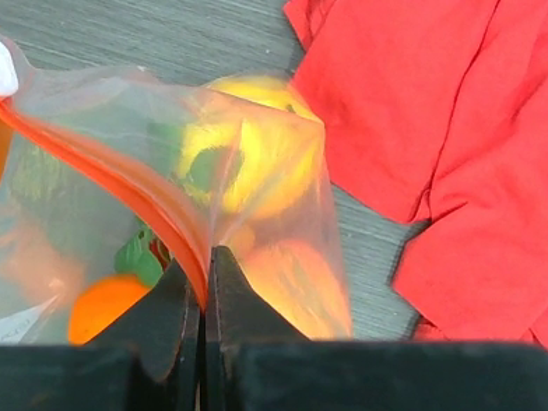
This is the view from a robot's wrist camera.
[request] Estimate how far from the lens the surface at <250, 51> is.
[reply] Approximately 14.1 inches.
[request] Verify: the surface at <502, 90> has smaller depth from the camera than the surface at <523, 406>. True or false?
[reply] False.
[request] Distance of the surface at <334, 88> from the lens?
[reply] Approximately 13.4 inches.
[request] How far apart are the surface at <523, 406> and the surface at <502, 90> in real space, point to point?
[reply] Approximately 13.9 inches.
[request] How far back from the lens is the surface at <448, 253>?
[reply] Approximately 13.6 inches.
